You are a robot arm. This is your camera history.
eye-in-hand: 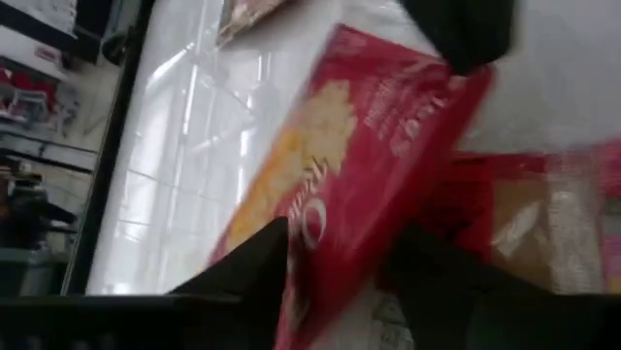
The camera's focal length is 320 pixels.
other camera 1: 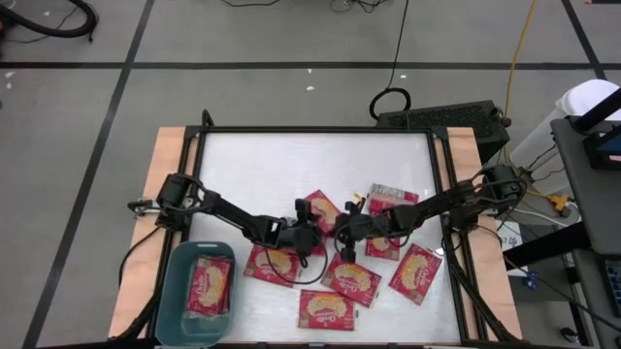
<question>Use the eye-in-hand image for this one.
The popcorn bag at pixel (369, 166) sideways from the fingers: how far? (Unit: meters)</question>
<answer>right by 0.005</answer>
